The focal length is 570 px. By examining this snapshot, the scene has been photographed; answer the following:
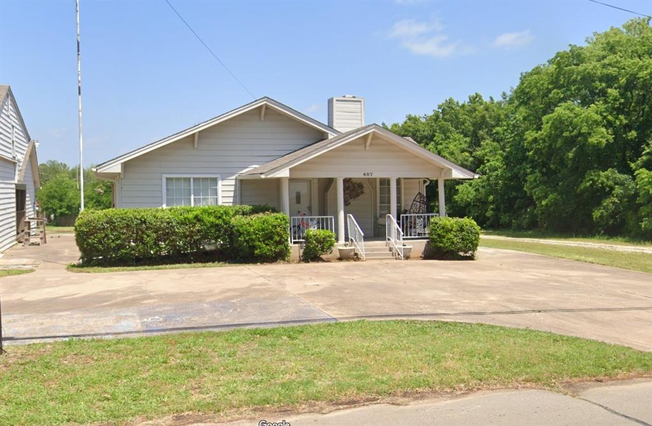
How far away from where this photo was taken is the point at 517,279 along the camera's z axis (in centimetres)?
1320

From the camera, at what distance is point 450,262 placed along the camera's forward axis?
17.1 m

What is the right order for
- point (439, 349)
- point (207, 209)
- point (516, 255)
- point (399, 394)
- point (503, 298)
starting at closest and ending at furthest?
point (399, 394)
point (439, 349)
point (503, 298)
point (207, 209)
point (516, 255)

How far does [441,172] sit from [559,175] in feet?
63.9

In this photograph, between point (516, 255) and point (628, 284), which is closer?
point (628, 284)

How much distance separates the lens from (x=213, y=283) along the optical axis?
1194cm

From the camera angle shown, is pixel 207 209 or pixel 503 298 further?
pixel 207 209

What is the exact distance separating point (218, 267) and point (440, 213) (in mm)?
7971

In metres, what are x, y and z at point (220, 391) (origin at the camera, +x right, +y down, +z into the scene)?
(-1.00, 1.69, 5.35)

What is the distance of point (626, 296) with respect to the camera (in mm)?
11203

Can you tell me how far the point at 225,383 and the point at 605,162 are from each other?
105 feet

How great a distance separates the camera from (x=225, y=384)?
5.54 meters

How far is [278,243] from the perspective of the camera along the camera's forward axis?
52.2ft

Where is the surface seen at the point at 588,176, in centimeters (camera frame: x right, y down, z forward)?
(1456, -205, 3134)

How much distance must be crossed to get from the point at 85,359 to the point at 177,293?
4437mm

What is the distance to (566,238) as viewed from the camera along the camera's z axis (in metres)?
31.7

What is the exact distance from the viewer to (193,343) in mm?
6855

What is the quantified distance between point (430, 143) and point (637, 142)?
19.1m

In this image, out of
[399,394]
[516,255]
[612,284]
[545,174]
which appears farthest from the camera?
[545,174]

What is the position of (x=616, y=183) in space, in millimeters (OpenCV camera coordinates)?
(15490, -1598, 30188)

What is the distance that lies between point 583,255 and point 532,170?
18.3 metres

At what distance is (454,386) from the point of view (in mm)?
5691
